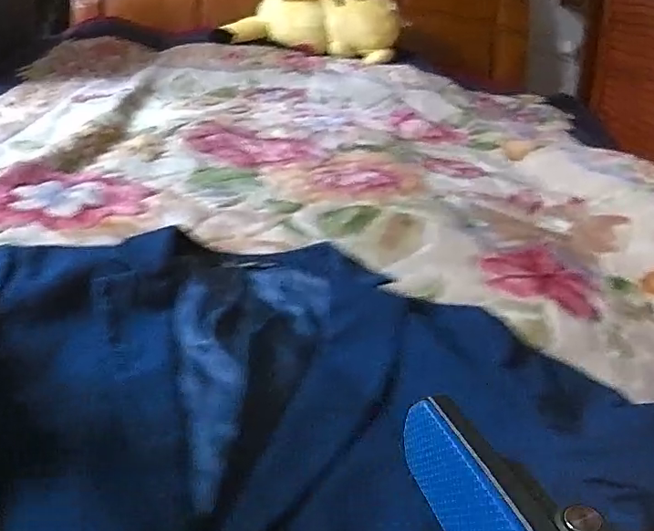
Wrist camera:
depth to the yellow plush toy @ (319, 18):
1470 mm
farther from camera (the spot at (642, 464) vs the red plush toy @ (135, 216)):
no red plush toy in this image
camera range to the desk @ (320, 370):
not found
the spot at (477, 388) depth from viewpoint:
415 mm
